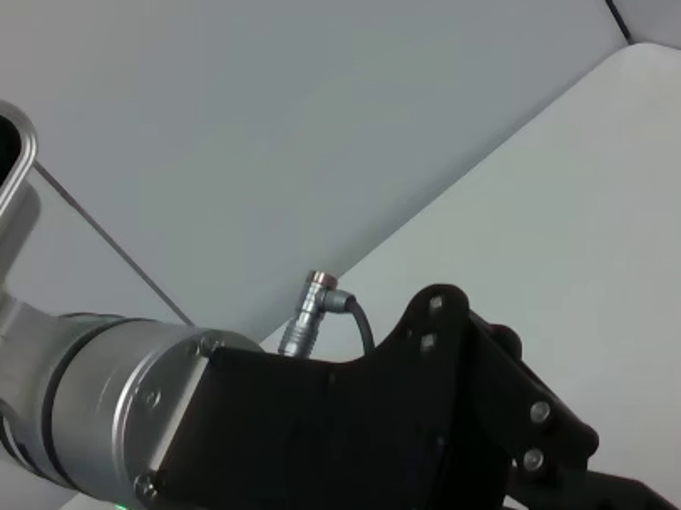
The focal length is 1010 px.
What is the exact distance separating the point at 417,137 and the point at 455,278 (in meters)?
0.139

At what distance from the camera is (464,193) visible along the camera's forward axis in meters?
0.739

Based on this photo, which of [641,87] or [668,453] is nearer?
[668,453]

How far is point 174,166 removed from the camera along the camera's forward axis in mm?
707

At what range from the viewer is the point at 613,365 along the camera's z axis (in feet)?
1.730

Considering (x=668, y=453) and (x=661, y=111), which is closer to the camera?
(x=668, y=453)

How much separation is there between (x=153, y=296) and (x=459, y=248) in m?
0.225

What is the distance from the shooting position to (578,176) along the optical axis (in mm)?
671

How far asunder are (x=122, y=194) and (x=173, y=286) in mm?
80

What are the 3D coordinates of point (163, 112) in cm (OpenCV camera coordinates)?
(-12.1, -9.7, 69.0)

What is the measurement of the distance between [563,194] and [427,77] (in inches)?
5.61

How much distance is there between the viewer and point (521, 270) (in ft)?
2.074

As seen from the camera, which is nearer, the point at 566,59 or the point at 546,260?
the point at 546,260

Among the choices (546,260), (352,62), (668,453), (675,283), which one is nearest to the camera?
(668,453)

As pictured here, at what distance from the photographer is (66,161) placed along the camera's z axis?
2.242 feet

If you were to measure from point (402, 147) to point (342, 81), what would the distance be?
0.236 feet

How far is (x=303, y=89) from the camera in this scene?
0.713 meters

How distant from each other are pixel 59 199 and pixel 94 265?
5.5 cm

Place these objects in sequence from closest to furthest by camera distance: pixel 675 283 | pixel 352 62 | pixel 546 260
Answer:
pixel 675 283, pixel 546 260, pixel 352 62

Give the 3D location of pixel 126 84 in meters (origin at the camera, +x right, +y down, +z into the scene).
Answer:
(-0.142, -0.114, 0.675)

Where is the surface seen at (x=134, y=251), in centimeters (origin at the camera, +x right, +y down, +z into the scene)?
(-14.6, -0.3, 72.2)

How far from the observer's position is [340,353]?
67.8 cm

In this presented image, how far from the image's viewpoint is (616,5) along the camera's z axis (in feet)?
2.488
